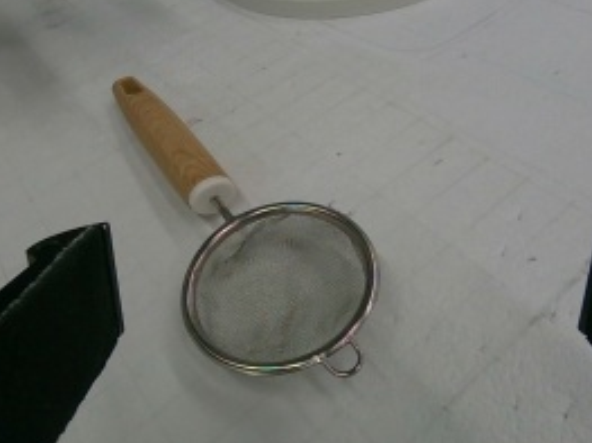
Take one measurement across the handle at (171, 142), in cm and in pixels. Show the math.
Physical size ~ 1.9 cm
Edges: (154, 156), (187, 130)
Size in the image = sqrt((187 - 154)**2 + (156 - 130)**2) = 42 px
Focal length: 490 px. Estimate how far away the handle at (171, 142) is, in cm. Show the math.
Depth = focal length * physical size / size in the image = 490 * 1.9 / 42 = 22.2 cm
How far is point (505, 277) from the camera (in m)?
0.171
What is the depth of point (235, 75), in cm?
28.2
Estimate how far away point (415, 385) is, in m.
0.151
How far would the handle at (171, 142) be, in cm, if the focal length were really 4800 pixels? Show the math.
Depth = focal length * physical size / size in the image = 4800 * 1.9 / 42 = 217.1 cm
